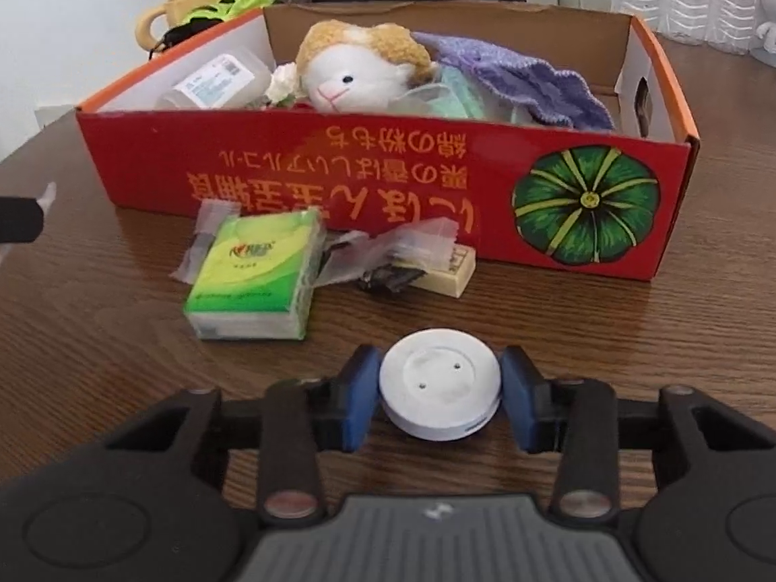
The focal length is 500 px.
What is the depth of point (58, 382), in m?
0.17
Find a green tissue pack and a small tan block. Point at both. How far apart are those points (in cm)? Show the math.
Green tissue pack: pixel (257, 285), depth ≈ 19.0 cm
Small tan block: pixel (449, 275), depth ≈ 20.4 cm
Gap across the image ≈ 7.6 cm
Depth gap = 20.4 - 19.0 = 1.4 cm
Straight-line distance = √(gap across the image² + depth gap²) = √(7.6² + 1.4²) = 7.7 cm
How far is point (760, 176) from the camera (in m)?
0.29
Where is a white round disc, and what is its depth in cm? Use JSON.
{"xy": [440, 383], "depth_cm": 13.9}
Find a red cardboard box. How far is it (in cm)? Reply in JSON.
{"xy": [372, 171], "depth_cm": 20.8}
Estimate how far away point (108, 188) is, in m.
0.27
